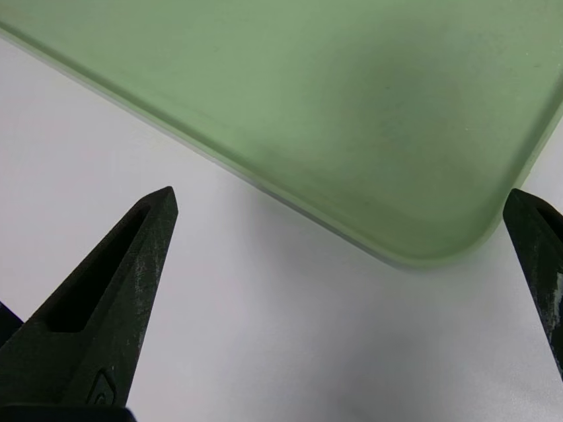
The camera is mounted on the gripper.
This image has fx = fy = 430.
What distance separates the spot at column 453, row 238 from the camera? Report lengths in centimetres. 19.0 centimetres
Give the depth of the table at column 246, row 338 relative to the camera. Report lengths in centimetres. 21.6 centimetres
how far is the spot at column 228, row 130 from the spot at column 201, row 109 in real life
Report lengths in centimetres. 2.1 centimetres
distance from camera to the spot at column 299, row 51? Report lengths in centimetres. 22.6 centimetres
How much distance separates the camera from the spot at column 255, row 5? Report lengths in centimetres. 23.8 centimetres
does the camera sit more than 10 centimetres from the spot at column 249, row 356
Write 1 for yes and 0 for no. 1
